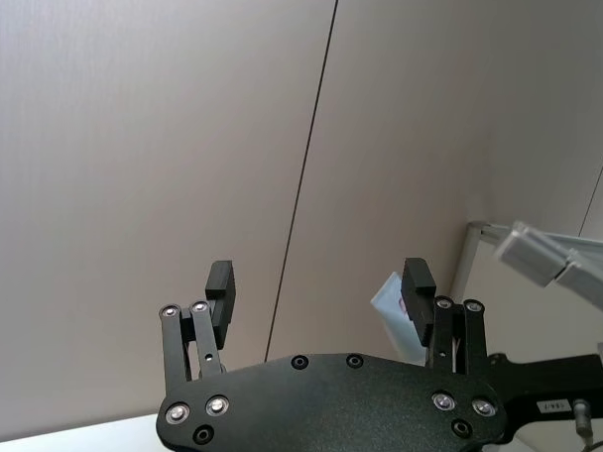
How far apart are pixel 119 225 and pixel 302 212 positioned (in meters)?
0.273

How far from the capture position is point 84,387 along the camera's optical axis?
52.6cm

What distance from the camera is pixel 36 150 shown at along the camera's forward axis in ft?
1.401

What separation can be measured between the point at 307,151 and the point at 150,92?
0.240 metres

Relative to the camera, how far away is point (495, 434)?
0.100 meters

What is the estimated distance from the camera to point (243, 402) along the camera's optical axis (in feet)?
0.369

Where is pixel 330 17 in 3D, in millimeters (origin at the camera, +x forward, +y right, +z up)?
(555, 42, 299)

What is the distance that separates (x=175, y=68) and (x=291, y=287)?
1.248ft

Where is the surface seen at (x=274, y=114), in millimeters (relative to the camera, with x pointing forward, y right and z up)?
(560, -39, 160)

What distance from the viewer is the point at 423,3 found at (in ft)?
2.053

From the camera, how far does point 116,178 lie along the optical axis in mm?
477

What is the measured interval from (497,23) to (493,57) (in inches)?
2.38

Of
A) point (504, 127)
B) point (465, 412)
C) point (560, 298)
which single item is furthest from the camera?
point (504, 127)

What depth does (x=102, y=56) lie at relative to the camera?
0.435m

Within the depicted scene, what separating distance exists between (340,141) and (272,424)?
561 millimetres

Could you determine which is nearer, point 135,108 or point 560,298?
point 135,108

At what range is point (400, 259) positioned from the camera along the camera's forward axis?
801 millimetres

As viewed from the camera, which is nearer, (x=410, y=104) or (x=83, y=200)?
(x=83, y=200)

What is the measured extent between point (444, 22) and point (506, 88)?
232 mm

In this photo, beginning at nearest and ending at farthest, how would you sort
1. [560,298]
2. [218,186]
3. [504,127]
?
[218,186]
[560,298]
[504,127]

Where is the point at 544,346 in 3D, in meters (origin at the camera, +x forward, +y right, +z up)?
(0.761, 0.482, -0.239)

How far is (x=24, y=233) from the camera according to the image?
0.437 m
